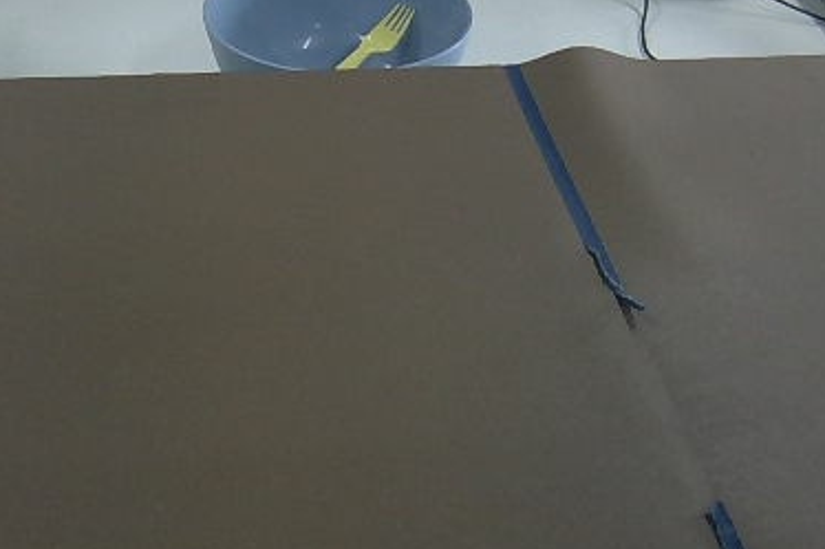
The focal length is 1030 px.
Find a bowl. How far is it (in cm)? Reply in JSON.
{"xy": [298, 12], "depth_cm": 80.8}
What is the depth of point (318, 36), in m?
0.812
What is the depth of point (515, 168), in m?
0.580
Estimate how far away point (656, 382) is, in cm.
45.5
